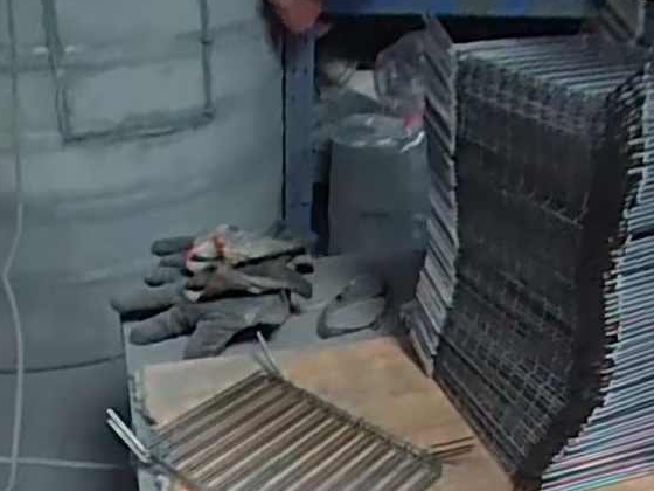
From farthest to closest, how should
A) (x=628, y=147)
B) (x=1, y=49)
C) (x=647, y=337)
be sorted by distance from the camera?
1. (x=1, y=49)
2. (x=647, y=337)
3. (x=628, y=147)

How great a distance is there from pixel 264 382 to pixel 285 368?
4.5cm

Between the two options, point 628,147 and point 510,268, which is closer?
point 628,147

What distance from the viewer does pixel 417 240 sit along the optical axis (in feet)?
6.509

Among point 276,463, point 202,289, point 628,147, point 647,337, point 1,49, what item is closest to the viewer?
point 628,147

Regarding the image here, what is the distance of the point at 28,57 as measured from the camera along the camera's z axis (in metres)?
1.384

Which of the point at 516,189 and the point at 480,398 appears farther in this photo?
the point at 480,398

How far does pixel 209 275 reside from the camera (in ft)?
3.168

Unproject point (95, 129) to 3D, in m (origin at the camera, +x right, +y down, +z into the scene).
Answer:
(-0.434, -0.216, 1.514)

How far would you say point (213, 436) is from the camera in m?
0.797

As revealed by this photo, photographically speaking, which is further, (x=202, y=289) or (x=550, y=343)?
(x=202, y=289)

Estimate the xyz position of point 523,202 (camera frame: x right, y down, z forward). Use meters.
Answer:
(0.188, -0.041, 0.754)

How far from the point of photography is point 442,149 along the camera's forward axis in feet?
2.817

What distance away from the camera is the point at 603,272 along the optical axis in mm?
656

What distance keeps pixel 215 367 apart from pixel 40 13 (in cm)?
71.1

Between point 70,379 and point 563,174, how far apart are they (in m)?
1.305

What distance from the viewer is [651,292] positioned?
69.6 centimetres

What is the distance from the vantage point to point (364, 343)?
3.381 ft

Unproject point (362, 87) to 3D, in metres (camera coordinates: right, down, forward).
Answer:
(0.131, -0.577, 2.935)

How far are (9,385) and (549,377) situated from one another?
4.189 ft

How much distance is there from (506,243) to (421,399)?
0.234 meters

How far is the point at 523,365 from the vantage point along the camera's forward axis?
2.586 feet

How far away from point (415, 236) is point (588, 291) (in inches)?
50.57
